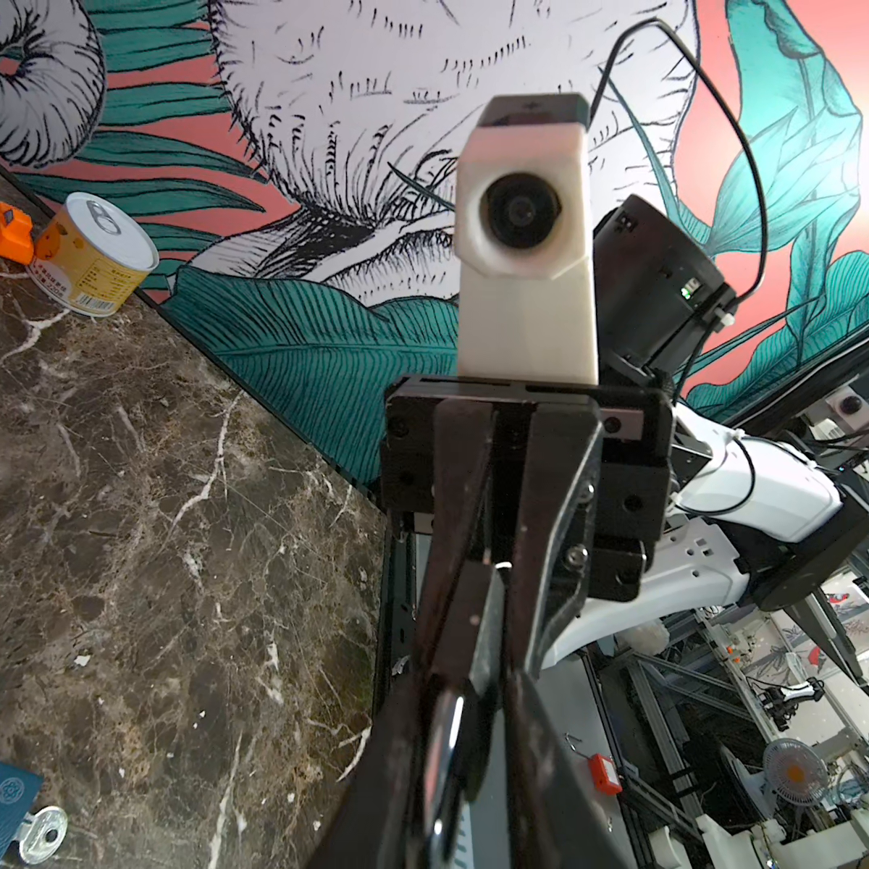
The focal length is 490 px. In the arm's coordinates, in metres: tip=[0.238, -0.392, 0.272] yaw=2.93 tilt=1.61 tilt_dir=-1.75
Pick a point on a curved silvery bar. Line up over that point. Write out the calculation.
Curved silvery bar: pixel (451, 741)
Spot straight below the gripper: (455, 701)
Error right in the image: about -0.007 m
Error up in the image: about -0.014 m
Image right, in the arm's axes = (cos(yaw), sin(yaw)) = (cos(2.93), sin(2.93)) = (-0.978, 0.210)
Image up, in the arm's axes = (-sin(yaw), cos(yaw)) = (-0.210, -0.978)
Move = error right * image right + error up * image up = -0.007 * (-0.978, 0.210) + (-0.014) * (-0.210, -0.978) = (0.010, 0.012) m
Target = tip + move = (0.238, -0.392) + (0.010, 0.012) = (0.248, -0.380) m
Distance to move = sqrt(0.010^2 + 0.012^2) = 0.016 m
Lined up before the move (within 0.02 m)? 0.016 < 0.02, so yes
